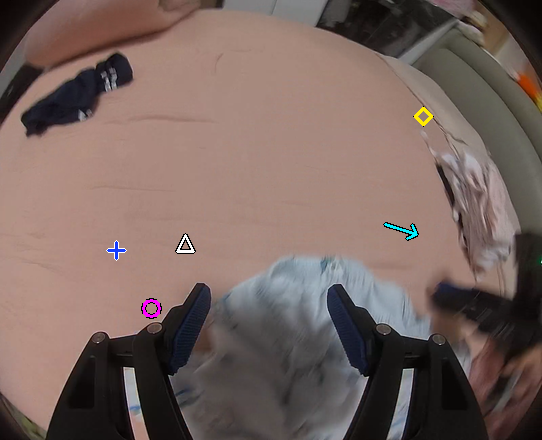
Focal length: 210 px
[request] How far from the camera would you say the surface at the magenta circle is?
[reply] Around 15.8 centimetres
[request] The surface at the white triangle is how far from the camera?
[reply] Around 18.3 centimetres
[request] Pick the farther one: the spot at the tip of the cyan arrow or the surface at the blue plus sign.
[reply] The spot at the tip of the cyan arrow
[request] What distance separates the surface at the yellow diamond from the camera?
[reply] Around 34.1 centimetres
